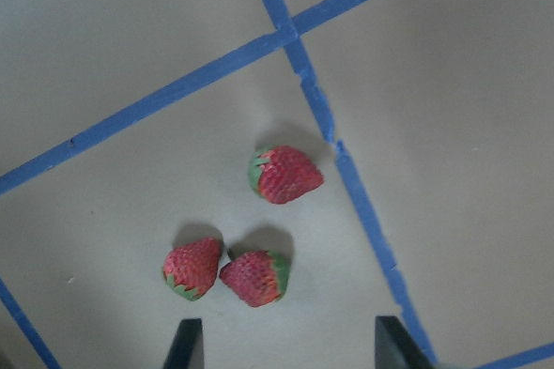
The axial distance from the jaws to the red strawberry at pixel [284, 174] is 7 centimetres.
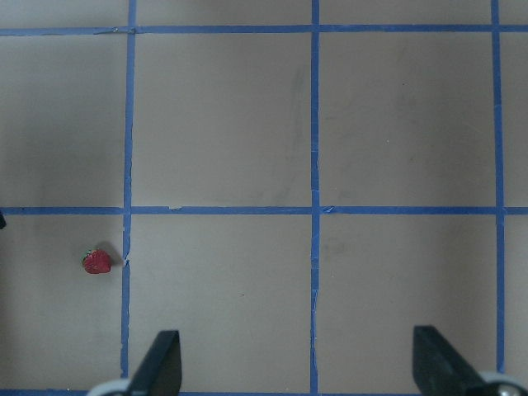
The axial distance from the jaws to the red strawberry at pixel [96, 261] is 30 centimetres.
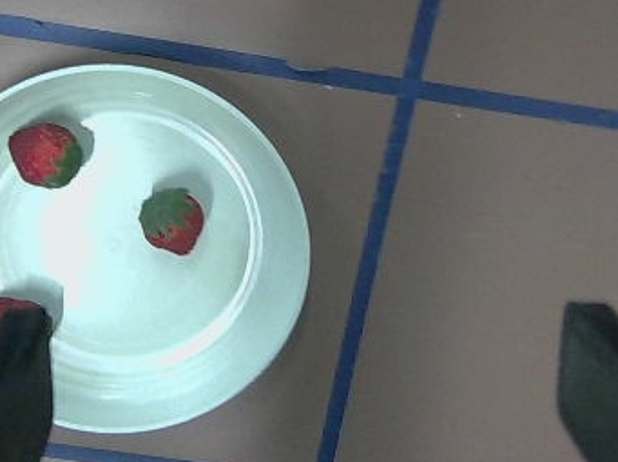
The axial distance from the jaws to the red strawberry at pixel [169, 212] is 25 centimetres.
